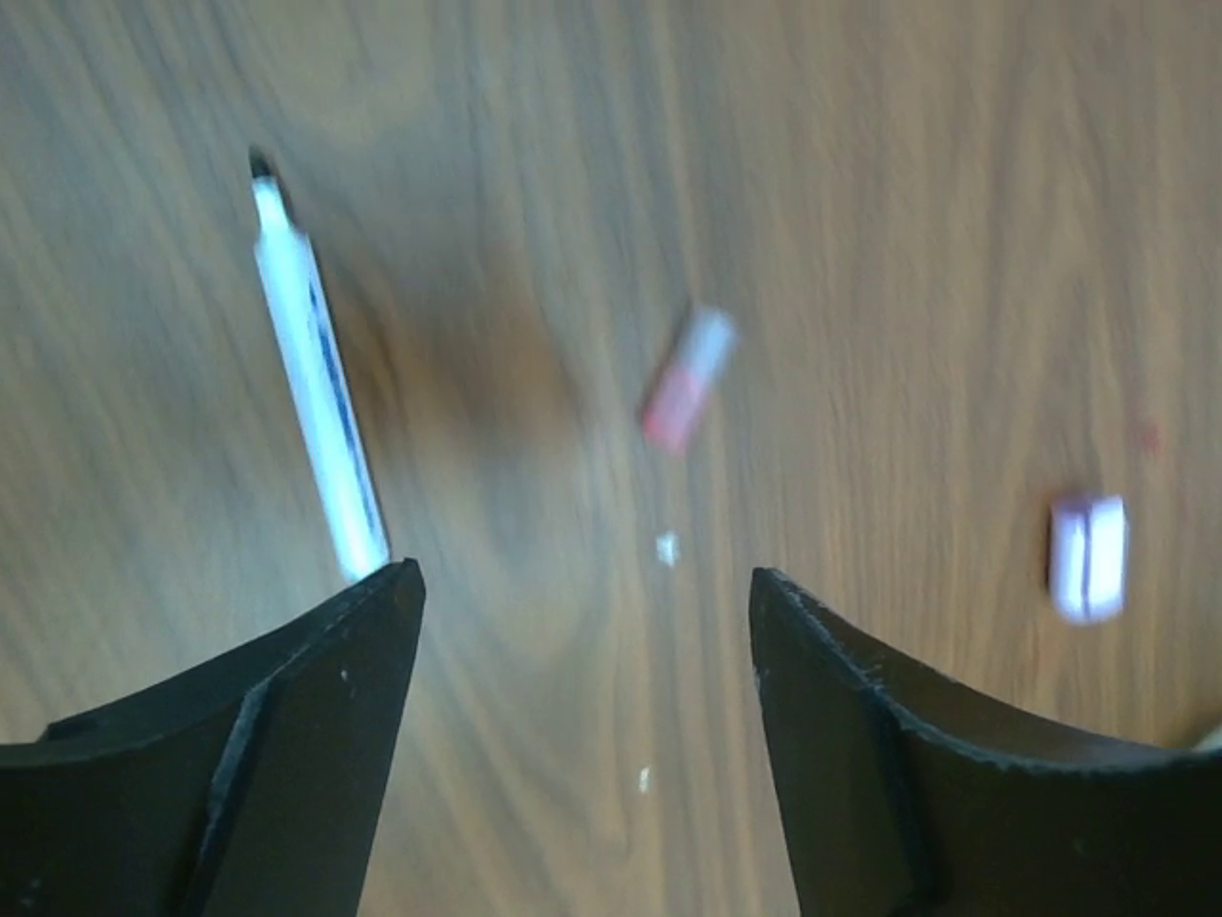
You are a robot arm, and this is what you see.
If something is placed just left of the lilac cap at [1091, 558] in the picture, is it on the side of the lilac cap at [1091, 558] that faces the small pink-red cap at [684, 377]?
Yes
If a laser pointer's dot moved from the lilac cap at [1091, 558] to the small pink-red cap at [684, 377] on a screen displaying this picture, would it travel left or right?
Left
